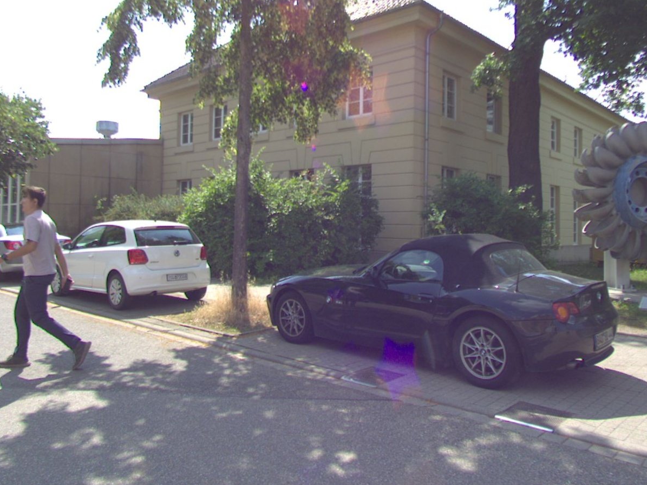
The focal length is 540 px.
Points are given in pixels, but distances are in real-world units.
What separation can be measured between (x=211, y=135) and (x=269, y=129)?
596 inches

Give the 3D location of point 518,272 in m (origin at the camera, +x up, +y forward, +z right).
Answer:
(-0.26, 4.96, 1.78)

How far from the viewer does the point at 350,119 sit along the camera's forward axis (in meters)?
18.3

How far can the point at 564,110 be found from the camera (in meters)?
26.0

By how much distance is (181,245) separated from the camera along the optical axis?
9143mm

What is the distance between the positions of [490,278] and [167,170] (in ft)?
76.1

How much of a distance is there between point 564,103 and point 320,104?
21.0 m

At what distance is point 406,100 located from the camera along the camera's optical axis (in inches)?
648

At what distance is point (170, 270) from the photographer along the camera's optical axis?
8935 mm

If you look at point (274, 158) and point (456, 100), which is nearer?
point (456, 100)

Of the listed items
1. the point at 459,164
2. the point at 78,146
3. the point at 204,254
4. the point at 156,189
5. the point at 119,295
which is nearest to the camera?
the point at 119,295

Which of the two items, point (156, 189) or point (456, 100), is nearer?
point (456, 100)

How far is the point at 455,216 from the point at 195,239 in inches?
263

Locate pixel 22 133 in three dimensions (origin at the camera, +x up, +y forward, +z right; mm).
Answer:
(3262, 16403, -9294)

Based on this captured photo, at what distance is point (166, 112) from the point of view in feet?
84.9

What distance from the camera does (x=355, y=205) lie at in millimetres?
14663

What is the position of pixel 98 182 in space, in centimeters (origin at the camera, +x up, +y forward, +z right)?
(259, 2390, -1007)

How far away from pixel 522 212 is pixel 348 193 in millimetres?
5156

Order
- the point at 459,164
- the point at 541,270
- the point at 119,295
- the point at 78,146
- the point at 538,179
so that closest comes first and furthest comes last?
1. the point at 541,270
2. the point at 119,295
3. the point at 538,179
4. the point at 459,164
5. the point at 78,146

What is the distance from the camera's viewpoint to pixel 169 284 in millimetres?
8879

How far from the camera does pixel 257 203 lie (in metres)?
13.9

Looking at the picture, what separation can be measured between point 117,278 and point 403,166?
1011 centimetres

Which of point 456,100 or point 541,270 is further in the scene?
point 456,100
